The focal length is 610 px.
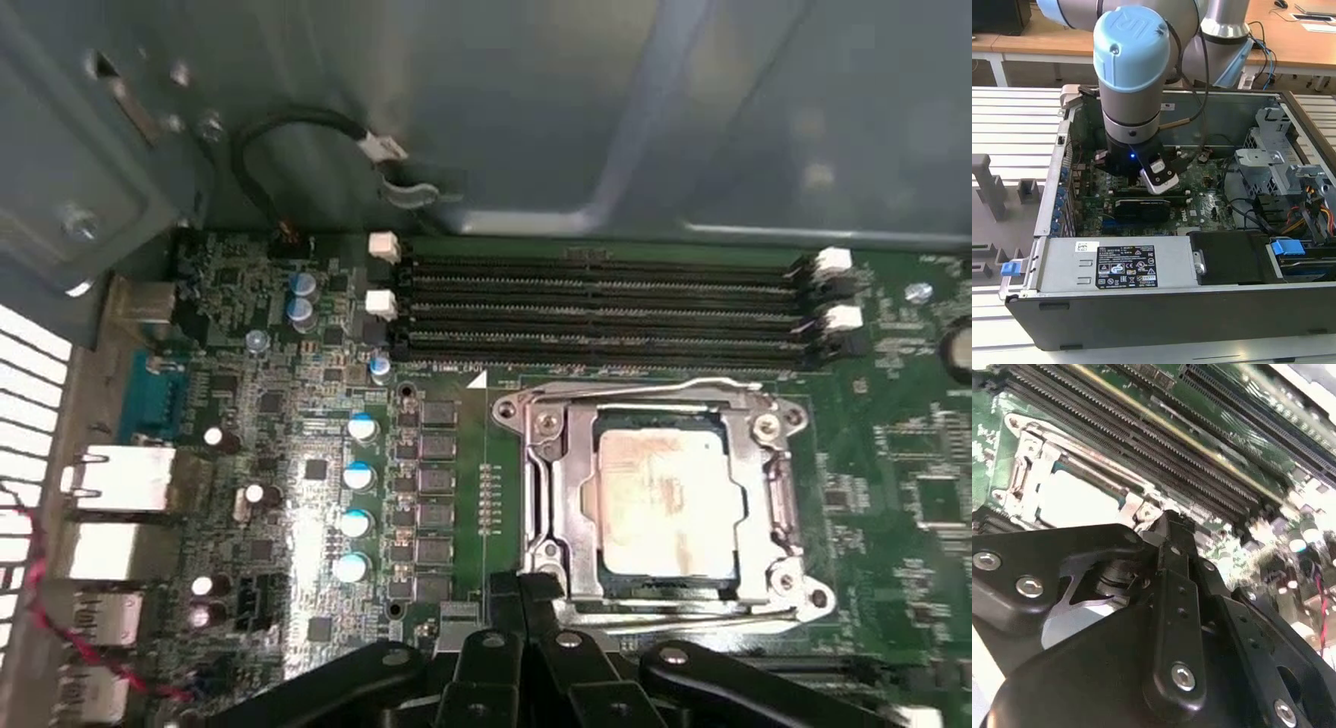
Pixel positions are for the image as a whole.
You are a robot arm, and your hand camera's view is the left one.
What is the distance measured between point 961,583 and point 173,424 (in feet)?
0.813

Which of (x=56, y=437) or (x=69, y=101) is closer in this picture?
(x=69, y=101)

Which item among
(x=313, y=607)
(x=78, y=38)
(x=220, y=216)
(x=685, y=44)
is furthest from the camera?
(x=220, y=216)

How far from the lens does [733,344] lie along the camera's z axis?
20.1 centimetres

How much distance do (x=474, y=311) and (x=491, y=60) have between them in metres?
0.080

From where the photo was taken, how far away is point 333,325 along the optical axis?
20.0cm

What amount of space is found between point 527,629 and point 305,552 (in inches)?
3.16

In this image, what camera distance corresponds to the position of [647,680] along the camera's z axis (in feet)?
0.347

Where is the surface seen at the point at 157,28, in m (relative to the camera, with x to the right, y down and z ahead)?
(-0.071, -0.075, 0.130)

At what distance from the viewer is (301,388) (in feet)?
0.634

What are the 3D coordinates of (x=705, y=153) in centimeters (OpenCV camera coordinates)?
(6.3, -6.2, 17.0)

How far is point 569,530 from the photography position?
0.177 meters

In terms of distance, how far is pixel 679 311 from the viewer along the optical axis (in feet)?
0.672

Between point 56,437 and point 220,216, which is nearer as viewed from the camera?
point 56,437

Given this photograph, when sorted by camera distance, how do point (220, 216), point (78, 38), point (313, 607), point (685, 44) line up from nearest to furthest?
point (78, 38) → point (685, 44) → point (313, 607) → point (220, 216)

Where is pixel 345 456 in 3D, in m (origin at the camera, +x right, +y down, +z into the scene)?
(-0.043, 0.026, 0.188)

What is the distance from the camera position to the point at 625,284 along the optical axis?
205mm

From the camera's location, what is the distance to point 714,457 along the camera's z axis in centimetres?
18.4

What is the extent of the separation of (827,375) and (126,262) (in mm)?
225

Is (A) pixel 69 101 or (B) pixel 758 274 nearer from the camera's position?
(A) pixel 69 101

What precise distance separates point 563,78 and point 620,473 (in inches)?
4.36

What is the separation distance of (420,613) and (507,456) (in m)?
0.053

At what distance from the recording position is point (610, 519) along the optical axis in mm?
178
